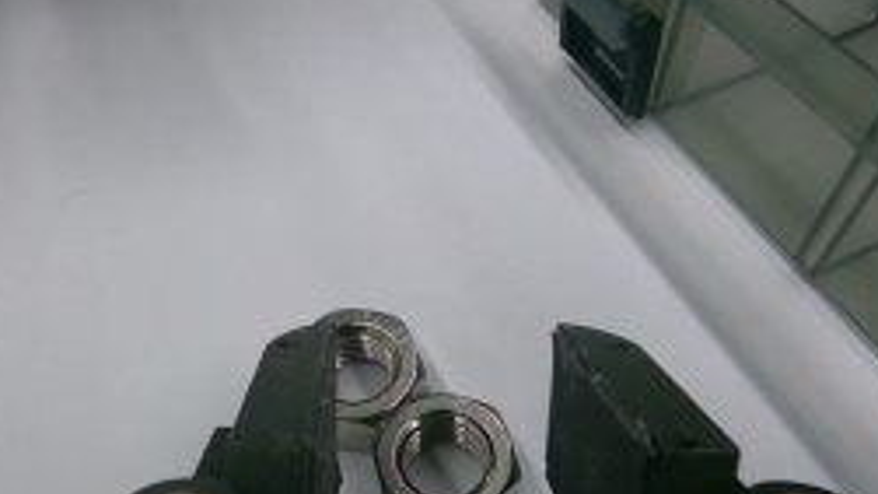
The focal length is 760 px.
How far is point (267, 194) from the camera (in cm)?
16.1
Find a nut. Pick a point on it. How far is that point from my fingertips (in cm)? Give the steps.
Where the fingertips would meet: at (440, 383), depth ≈ 11.2 cm
Nut: at (439, 418), depth ≈ 10.3 cm
Ahead = object depth − fingertip depth = 10.3 − 11.2 = -0.9 cm
Right of the fingertips ≈ -0.1 cm
Down from the fingertips ≈ 0.4 cm
Total distance = √(ahead² + right² + down²) = √((-0.9)² + (-0.1)² + 0.4²) = 1.0 cm
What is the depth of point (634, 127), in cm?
16.2
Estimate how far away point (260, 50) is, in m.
0.186
